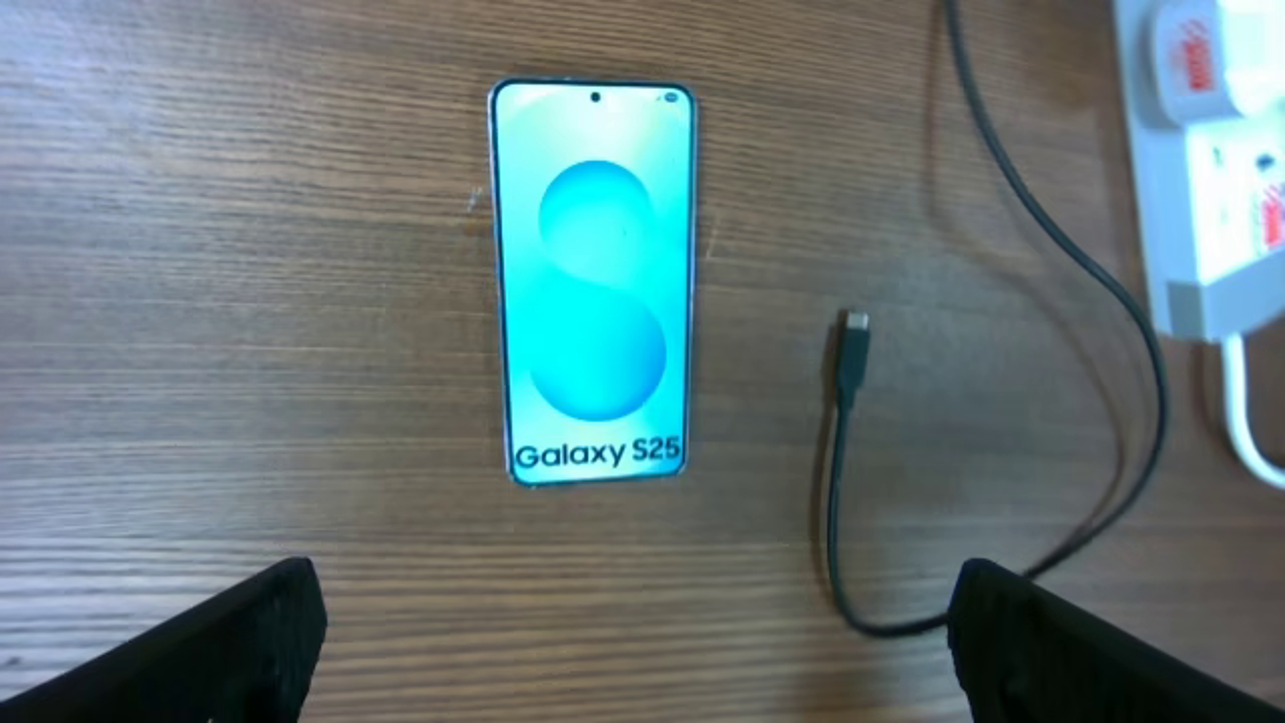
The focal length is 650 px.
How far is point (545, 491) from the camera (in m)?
0.260
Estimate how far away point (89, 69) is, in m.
0.194
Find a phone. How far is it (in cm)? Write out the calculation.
Pixel: (591, 139)
Opposite edges: (593, 83), (593, 478)
Apparent size = 478 - 83 = 395 px
True size ≈ 14.3 cm
Depth = focal length · true size / apparent size = 650 · 14.3 / 395 = 23.5 cm
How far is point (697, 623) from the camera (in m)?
0.292
